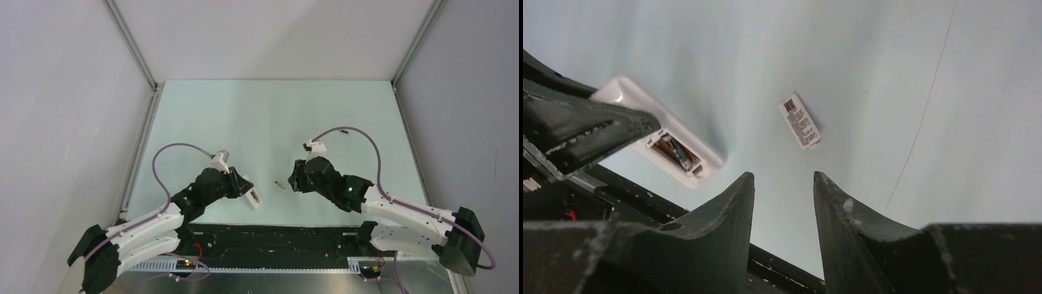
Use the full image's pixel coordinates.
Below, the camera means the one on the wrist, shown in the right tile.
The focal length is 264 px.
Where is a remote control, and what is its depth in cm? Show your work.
Pixel: (669, 120)
Edges: (639, 151), (672, 113)
Apparent size = √((672 - 639)² + (151 - 113)²) = 50 px
True size ≈ 4.8 cm
Distance from the camera = focal length × true size / apparent size = 264 × 4.8 / 50 = 25.3 cm
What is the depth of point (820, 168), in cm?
26.7
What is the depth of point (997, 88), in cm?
21.4
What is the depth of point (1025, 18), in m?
0.207
